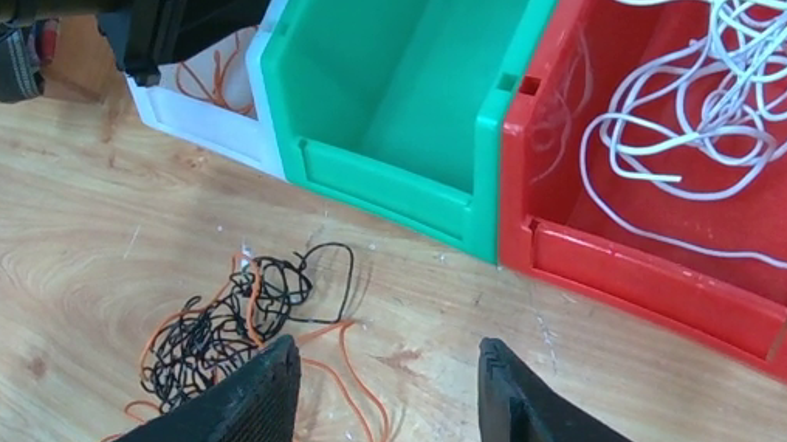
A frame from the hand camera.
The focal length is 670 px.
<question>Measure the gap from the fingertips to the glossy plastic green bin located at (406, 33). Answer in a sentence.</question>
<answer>The glossy plastic green bin located at (406, 33) is located 24.5 cm from the end effector's fingertips.</answer>
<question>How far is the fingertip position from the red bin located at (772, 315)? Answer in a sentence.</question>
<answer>Measured from the fingertips, the red bin located at (772, 315) is 13.5 cm away.</answer>
